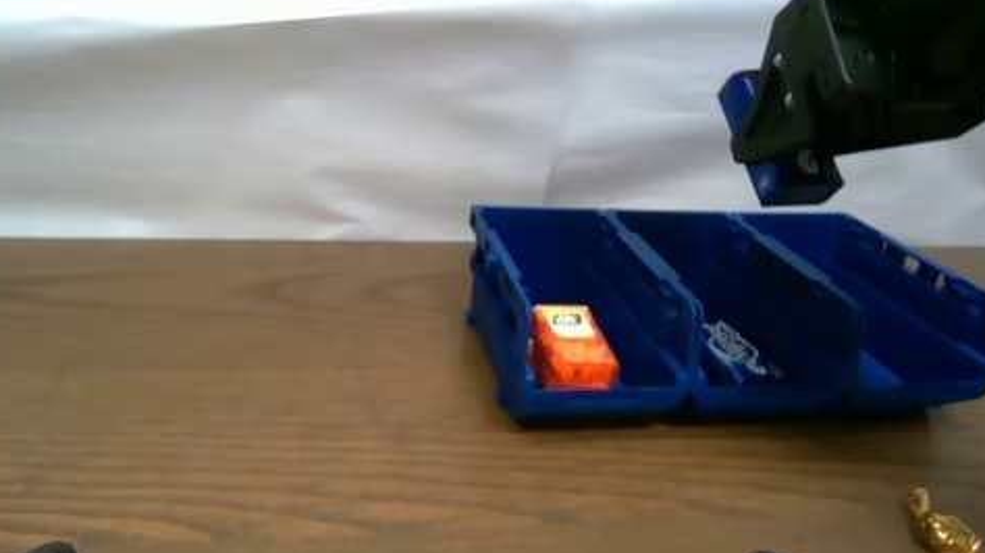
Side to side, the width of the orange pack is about 46 mm.
